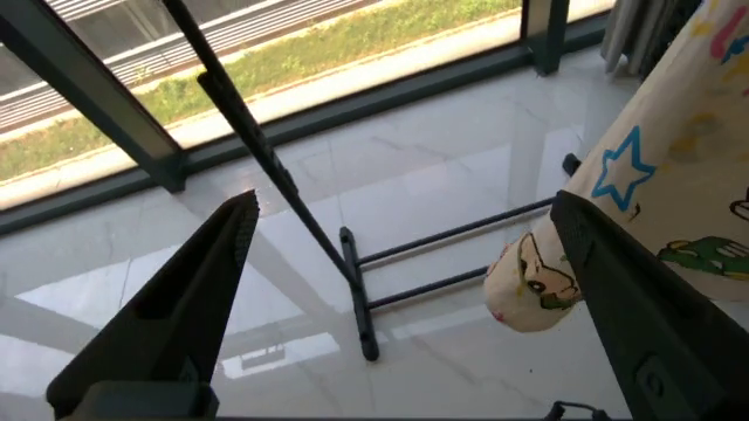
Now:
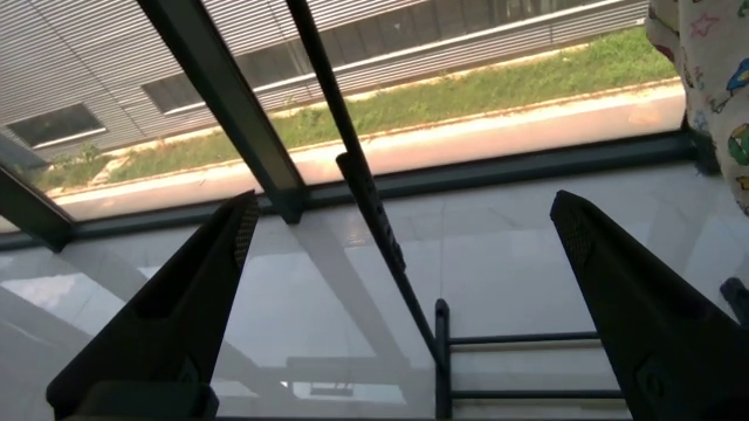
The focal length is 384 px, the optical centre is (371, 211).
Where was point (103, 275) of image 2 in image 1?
out of view
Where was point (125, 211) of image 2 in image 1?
out of view
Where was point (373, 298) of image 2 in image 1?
[283, 254]
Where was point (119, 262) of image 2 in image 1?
out of view
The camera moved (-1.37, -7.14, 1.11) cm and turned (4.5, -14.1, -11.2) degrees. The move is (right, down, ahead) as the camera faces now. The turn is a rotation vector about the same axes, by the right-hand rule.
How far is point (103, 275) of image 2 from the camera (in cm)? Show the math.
Same point in image 1: out of view, so can't triangulate
Estimated depth ≈ 154.2 cm
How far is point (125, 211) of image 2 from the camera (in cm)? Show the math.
Same point in image 1: out of view, so can't triangulate
Estimated depth ≈ 165.4 cm
